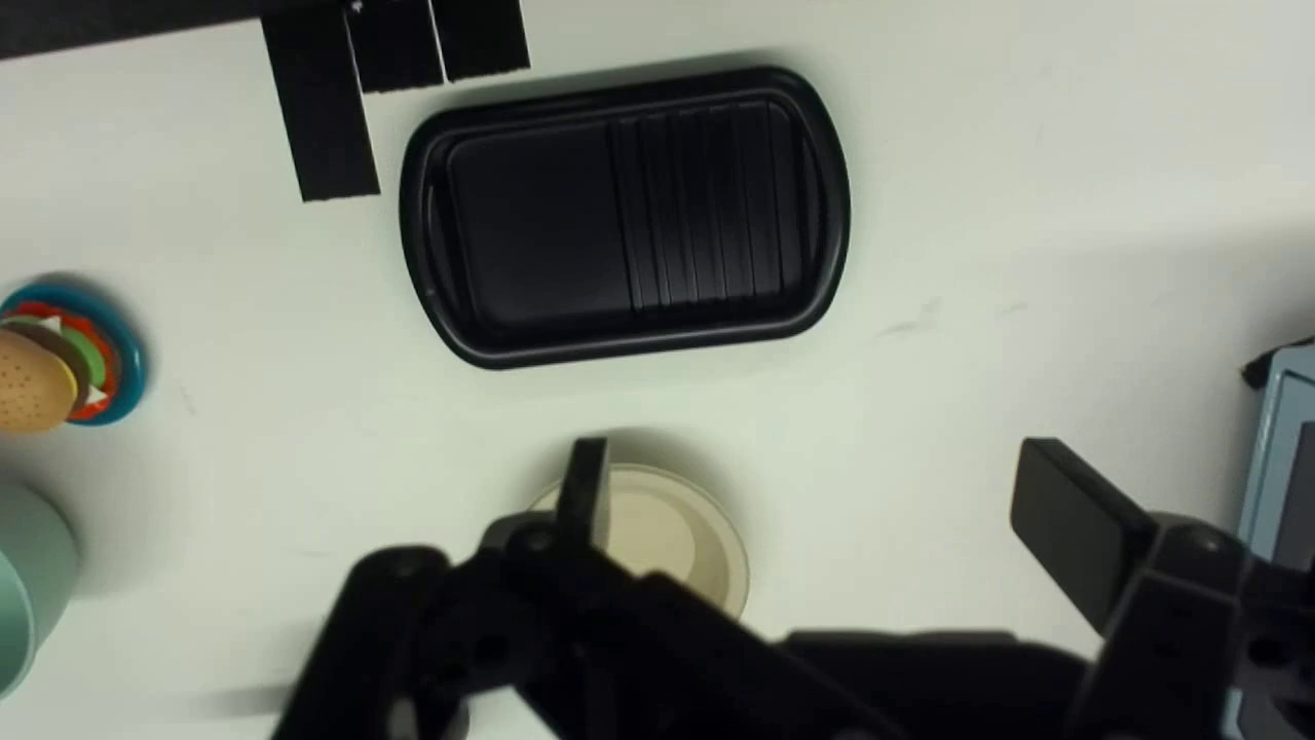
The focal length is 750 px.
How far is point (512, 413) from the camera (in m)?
0.497
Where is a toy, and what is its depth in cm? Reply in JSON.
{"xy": [70, 347], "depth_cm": 44.6}
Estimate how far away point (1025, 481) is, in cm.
15.5
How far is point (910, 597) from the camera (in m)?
0.522
